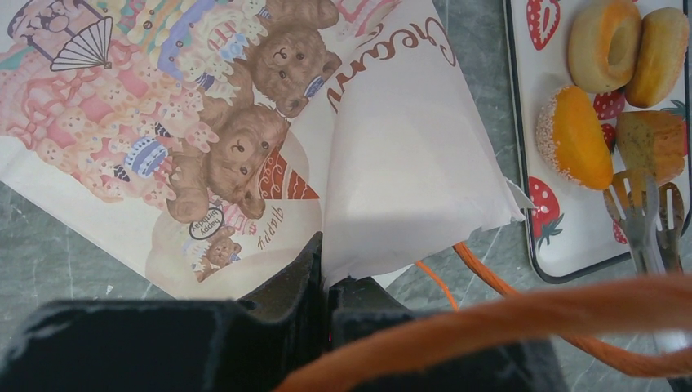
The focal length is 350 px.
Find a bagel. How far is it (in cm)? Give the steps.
Location: (605, 42)
Endpoints: (567, 46), (638, 46)
Size in pixels = 638 − 567 = 71 px
Physical size ≈ 7.1 cm
Depth = focal length × physical size ÷ size in pixels = 350 × 7.1 ÷ 71 = 35.0 cm
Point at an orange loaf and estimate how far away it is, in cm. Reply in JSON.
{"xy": [573, 135], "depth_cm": 33.9}
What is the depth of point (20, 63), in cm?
24.9
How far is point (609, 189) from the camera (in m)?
0.367
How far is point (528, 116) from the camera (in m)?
0.380
